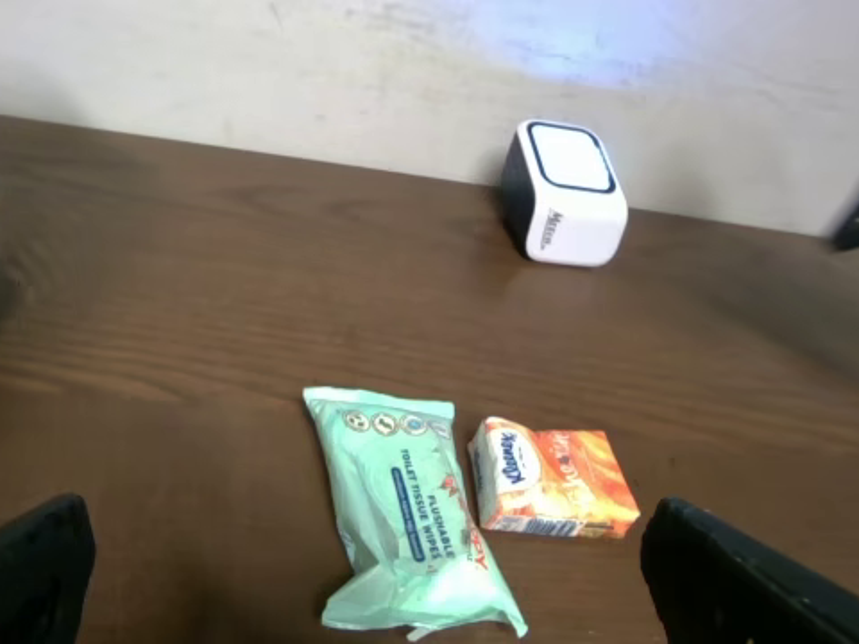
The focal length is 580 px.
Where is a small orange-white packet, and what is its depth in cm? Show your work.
Location: (552, 489)
Endpoints: (475, 471), (627, 487)
Size in the image = sqrt((627 - 475)^2 + (487 - 471)^2) = 153 px
Real size: about 7.4 cm
Distance = focal length * real size / size in the image = 580 * 7.4 / 153 = 28.1 cm
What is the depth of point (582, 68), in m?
0.558
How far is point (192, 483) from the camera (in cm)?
27.6
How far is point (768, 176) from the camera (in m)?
0.637
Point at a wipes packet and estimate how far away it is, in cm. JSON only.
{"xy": [428, 584], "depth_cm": 23.0}
